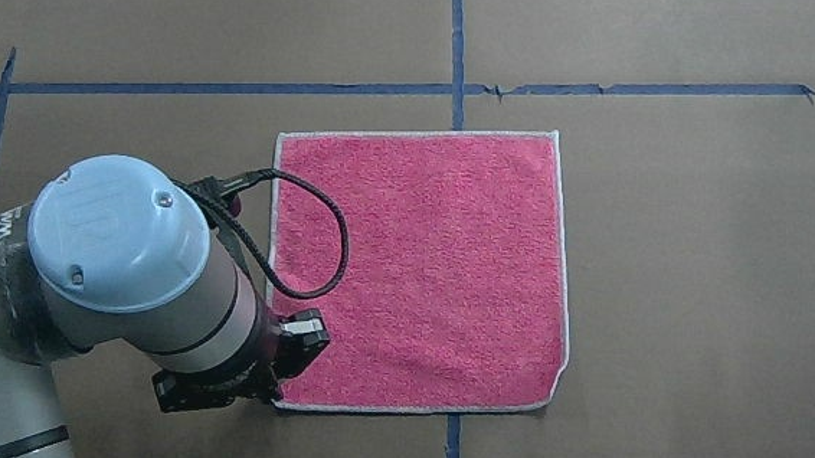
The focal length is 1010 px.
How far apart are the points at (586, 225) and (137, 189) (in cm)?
44.8
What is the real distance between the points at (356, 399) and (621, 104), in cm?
34.4
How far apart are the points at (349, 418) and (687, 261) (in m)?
0.306
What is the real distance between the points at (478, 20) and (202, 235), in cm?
46.4
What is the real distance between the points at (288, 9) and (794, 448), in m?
0.580
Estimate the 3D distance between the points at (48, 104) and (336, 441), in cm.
39.7
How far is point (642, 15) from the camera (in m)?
0.930
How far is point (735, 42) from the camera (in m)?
0.916
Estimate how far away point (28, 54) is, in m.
0.902
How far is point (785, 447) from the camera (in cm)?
78.9
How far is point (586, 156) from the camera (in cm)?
87.6
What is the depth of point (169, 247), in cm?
48.5
